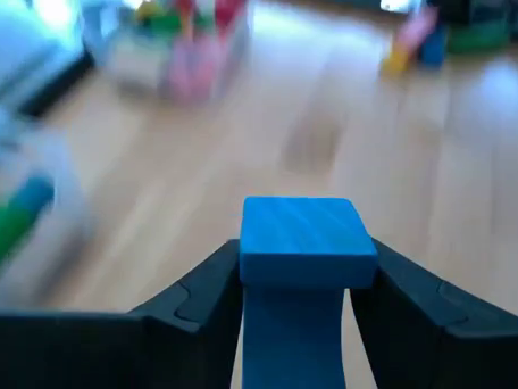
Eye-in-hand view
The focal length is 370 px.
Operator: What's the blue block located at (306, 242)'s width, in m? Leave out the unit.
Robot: 0.030
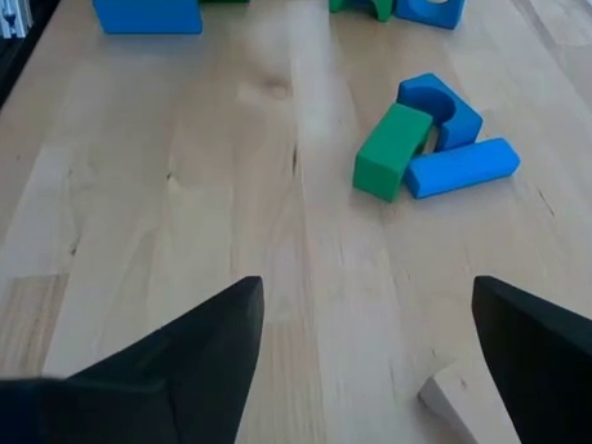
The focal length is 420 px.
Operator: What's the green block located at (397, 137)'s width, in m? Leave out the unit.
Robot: 0.030
